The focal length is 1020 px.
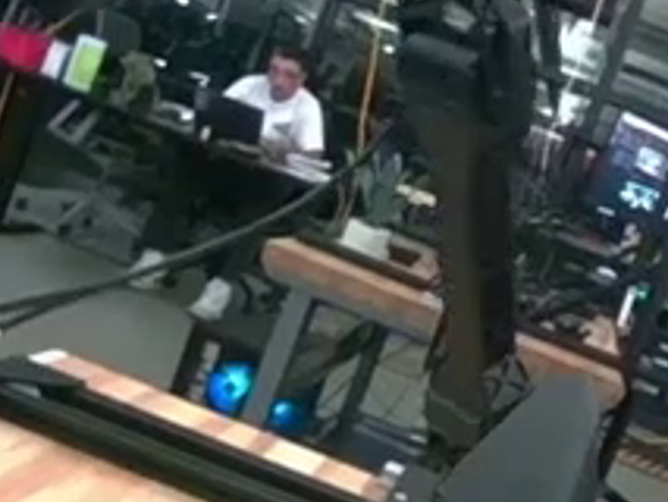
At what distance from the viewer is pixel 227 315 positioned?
8.925ft

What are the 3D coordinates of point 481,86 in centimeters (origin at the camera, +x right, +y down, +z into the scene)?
(8.9, -9.8, 60.2)

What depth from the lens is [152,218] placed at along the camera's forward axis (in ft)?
14.43

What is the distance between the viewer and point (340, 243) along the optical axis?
87.37 inches

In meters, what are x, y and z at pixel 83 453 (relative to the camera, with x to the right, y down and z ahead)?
(-0.173, 0.145, 0.787)

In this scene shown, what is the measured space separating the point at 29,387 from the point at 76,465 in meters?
0.10

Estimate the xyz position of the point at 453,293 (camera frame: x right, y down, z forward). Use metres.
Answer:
(0.082, 0.029, 0.686)

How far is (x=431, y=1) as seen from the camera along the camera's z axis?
58.7 centimetres

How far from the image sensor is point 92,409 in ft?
2.75

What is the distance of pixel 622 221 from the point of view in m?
3.36

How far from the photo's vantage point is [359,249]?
7.350ft

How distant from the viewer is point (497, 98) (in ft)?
1.99

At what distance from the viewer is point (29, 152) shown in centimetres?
456.3
